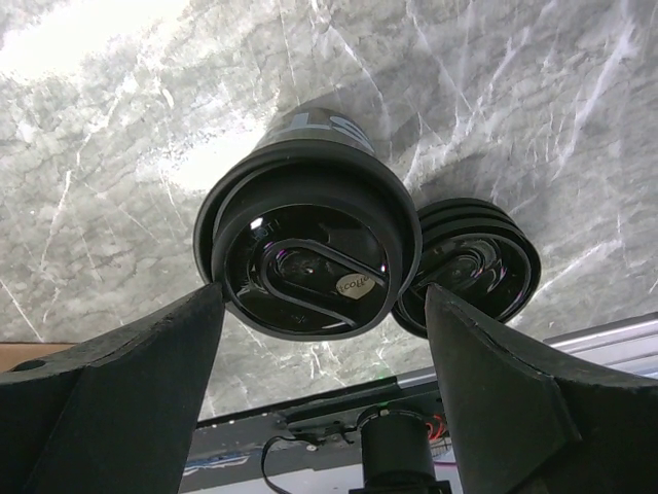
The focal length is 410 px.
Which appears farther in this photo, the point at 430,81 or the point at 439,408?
the point at 439,408

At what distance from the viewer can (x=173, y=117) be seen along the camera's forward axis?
22.3 cm

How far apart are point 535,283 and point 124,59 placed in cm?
25.7

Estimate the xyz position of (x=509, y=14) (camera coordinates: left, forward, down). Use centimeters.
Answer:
(-8.4, 19.4, -11.1)

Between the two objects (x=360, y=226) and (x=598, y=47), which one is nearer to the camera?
(x=360, y=226)

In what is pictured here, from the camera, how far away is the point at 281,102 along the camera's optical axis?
218mm

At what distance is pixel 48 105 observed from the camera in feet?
0.719

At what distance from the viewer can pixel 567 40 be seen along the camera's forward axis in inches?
7.90

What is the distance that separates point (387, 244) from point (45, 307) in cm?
30.4

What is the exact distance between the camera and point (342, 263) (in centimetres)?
14.2

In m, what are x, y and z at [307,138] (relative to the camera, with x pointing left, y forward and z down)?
(0.010, 0.139, -0.037)

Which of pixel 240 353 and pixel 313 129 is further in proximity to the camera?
pixel 240 353

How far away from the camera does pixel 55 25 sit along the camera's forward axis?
0.643ft

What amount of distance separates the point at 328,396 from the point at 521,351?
1.063ft

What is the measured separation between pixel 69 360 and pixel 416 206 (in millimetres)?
212

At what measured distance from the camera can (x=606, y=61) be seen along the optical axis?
0.206 metres

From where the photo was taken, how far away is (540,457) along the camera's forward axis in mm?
65

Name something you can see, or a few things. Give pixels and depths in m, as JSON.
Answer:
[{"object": "lidded coffee cup", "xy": [308, 246], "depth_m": 0.137}, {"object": "loose lid", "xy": [473, 268], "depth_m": 0.249}]
